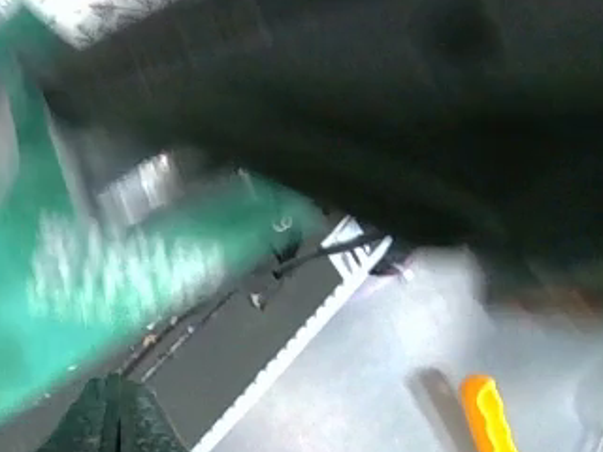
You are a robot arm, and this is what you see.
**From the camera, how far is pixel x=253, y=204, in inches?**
6.0 inches

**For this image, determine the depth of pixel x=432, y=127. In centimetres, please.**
11.3 centimetres

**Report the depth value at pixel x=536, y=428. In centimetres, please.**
74.7 centimetres

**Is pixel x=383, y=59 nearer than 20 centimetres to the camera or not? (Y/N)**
Y

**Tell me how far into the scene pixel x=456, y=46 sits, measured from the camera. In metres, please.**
0.093 metres

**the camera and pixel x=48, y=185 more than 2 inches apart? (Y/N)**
Y

